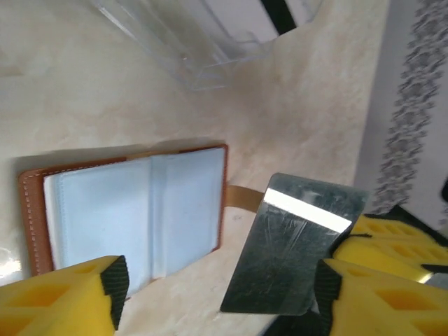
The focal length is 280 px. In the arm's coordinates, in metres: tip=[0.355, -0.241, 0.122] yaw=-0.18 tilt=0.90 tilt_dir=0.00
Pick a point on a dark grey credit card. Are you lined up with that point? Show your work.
Dark grey credit card: at (294, 252)
Where the gripper would land, going straight down: (87, 197)
Gap right in the picture ≈ 0.052 m
Gap up in the picture ≈ -0.019 m
Picture right, in the arm's axes = (cos(yaw), sin(yaw)) = (cos(-0.18), sin(-0.18)) = (0.984, -0.179)
Picture up, in the arm's axes = (-sin(yaw), cos(yaw)) = (0.179, 0.984)
Move = gap right · picture right + gap up · picture up = 0.052 · (0.984, -0.179) + (-0.019) · (0.179, 0.984) = (0.048, -0.028) m
New position = tip + move = (0.355, -0.241) + (0.048, -0.028) = (0.403, -0.269) m
Length of the move = √(0.048² + (-0.028)²) = 0.056 m
Lined up (within 0.02 m)? 0.056 ≥ 0.02, so no
